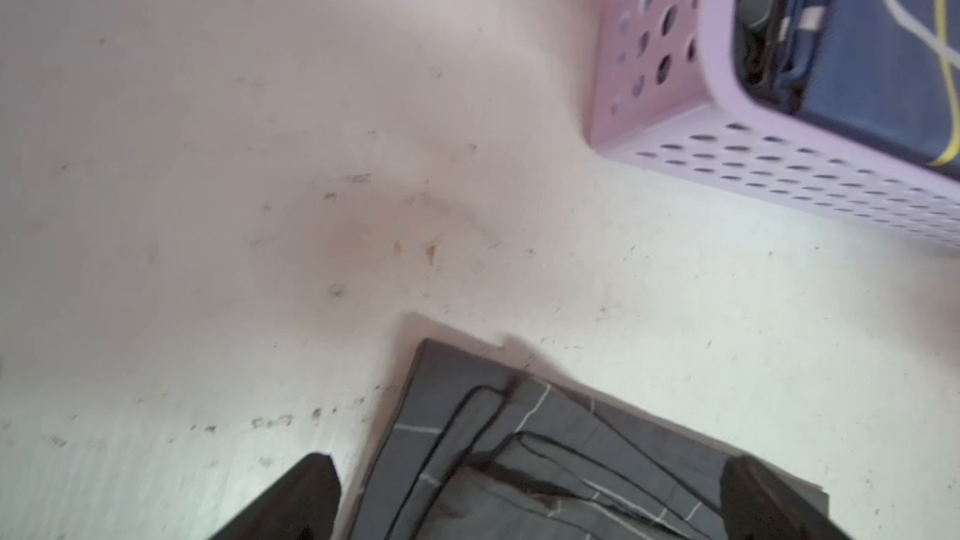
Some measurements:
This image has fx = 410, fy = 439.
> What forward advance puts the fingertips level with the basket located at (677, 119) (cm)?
5.8
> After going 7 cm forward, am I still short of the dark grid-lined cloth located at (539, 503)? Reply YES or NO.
NO
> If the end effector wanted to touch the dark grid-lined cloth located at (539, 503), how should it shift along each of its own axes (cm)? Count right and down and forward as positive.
[+0.5, +6.2, +3.5]
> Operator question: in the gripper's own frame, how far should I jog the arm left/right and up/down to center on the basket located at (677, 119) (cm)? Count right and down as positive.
[+4.4, -6.6]
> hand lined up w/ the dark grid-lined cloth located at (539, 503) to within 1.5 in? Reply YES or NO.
NO
